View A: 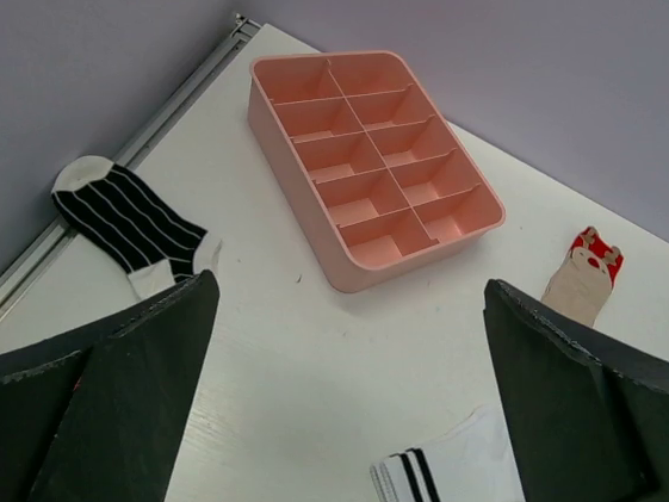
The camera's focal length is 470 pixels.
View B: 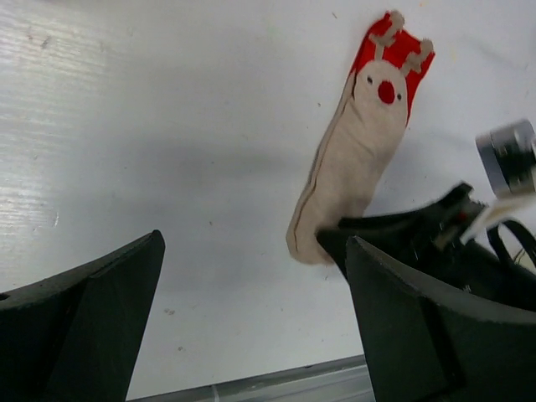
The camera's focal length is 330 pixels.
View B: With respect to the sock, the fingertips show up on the left side of the frame.
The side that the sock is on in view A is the left.
